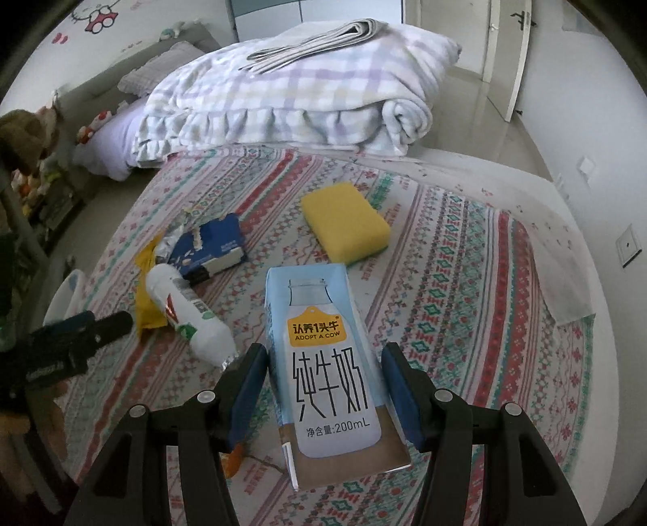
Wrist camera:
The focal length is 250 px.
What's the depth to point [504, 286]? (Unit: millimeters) around 206 mm
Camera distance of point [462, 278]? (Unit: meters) around 0.216 m
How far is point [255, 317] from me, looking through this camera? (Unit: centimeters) around 21.5 cm
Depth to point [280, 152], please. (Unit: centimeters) around 33.2 cm
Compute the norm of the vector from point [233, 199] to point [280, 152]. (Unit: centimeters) around 10.6 cm
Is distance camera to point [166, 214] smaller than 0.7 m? yes
